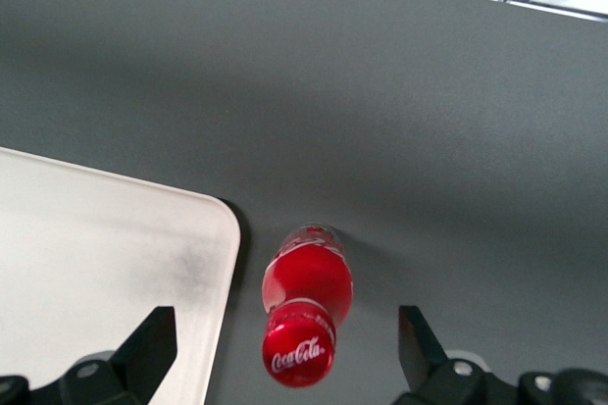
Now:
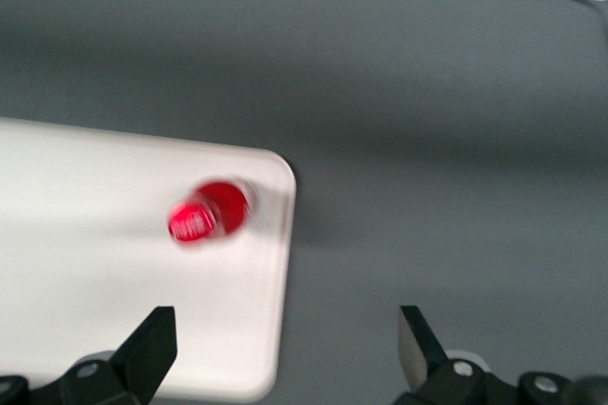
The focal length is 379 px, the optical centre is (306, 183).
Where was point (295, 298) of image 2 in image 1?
[228, 388]
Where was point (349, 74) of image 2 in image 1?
[330, 105]
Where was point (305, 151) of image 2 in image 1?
[261, 200]
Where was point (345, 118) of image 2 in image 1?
[318, 162]
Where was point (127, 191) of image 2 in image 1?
[33, 227]
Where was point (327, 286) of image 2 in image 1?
[271, 378]
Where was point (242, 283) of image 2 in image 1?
hidden
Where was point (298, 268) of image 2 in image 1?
[236, 350]
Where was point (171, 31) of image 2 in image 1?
[109, 32]
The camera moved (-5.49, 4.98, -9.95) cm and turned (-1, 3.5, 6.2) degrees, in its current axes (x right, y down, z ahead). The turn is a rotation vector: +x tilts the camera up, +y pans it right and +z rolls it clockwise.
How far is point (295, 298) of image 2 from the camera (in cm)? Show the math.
Match in image 1: (228, 388)
Lens distortion: small
Without the rotation = (228, 388) rotated by (1, -3.5, -6.2) degrees = (227, 391)
Disparity in y = 391 - 298 = 93 px
Pixels from centre = 391 - 183 = 208 px
Depth = (focal length * move down - pixels from centre * move ahead) / disparity = (379 * 4.98 - 208 * (-9.95)) / 93 = (1887.42 - (-2069.6)) / 93 = 3957.02 / 93 = 42.5 cm
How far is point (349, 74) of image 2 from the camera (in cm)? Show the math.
Match in image 1: (330, 105)
Lens distortion: small
Without the rotation = (330, 105) rotated by (1, -3.5, -6.2) degrees = (298, 97)
Disparity in x = 298 - 349 = -51 px
Pixels from centre = 298 - 306 = -8 px
Depth = (focal length * move right - pixels from centre * move ahead) / disparity = (379 * (-5.49) - (-8) * (-9.95)) / (-51) = (-2080.71 - 79.6) / (-51) = -2160.31 / (-51) = 42.4 cm
